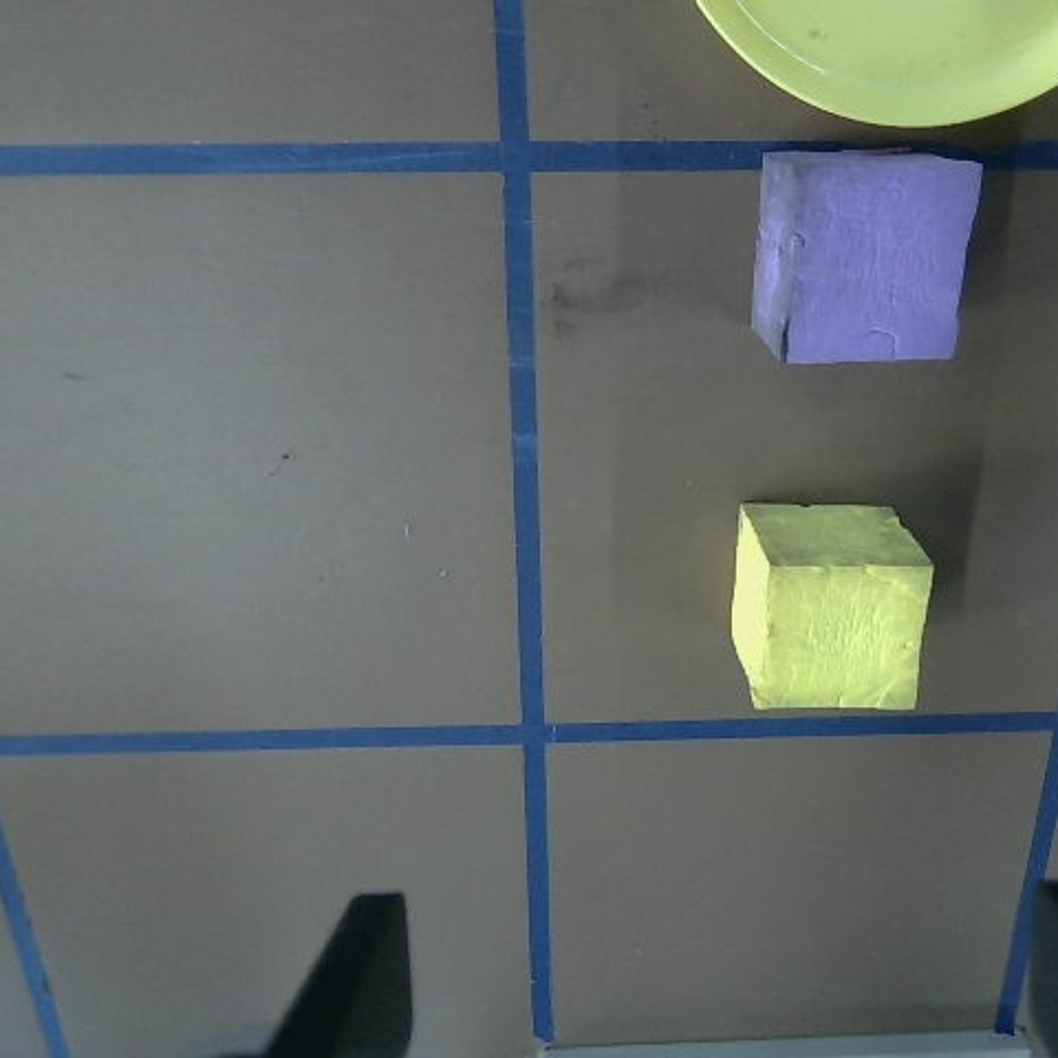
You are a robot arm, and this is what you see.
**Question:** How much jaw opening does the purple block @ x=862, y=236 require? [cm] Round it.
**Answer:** 7 centimeters

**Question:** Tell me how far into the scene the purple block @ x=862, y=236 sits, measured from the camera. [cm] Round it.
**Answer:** 32 centimeters

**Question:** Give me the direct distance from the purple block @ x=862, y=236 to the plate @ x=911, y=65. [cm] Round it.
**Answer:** 8 centimeters

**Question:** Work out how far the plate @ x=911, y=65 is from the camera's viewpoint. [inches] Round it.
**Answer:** 14 inches

